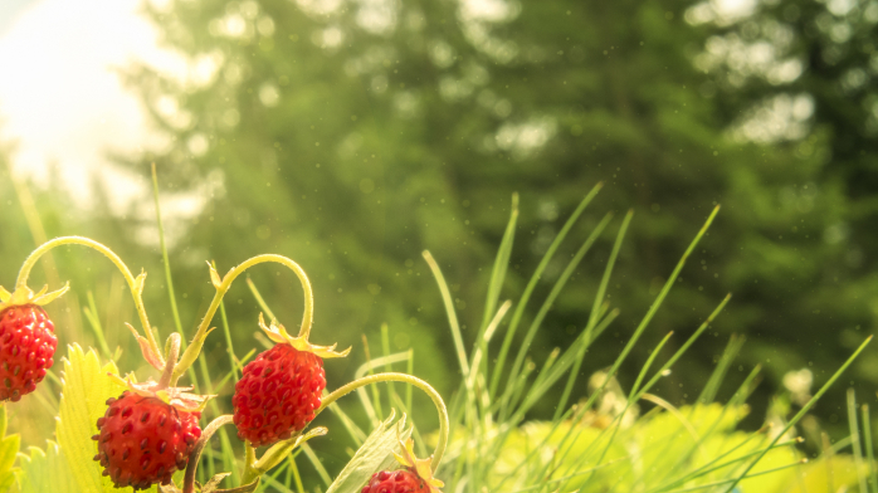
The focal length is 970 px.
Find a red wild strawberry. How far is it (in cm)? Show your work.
Position in the image: (281, 389)
Edge pixels: (250, 444), (307, 342)
Apparent span = √((307 − 250)² + (444 − 342)²) = 117 px
True span ≈ 1.4 cm
Depth = focal length × true span ÷ apparent span = 970 × 1.4 ÷ 117 = 11.6 cm
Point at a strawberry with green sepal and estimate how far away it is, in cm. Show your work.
Position in the image: (150, 425)
Edge pixels: (126, 486), (179, 337)
Apparent span = √((179 − 126)² + (486 − 337)²) = 158 px
True span ≈ 1.8 cm
Depth = focal length × true span ÷ apparent span = 970 × 1.8 ÷ 158 = 11.1 cm
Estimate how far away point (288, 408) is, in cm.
11.8
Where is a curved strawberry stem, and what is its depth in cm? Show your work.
Position in the image: (107, 254)
Edge pixels: (39, 245), (157, 337)
Apparent span = √((157 − 39)² + (337 − 245)²) = 150 px
True span ≈ 1.8 cm
Depth = focal length × true span ÷ apparent span = 970 × 1.8 ÷ 150 = 11.6 cm
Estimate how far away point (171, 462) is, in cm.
11.0
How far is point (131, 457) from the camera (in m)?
0.109
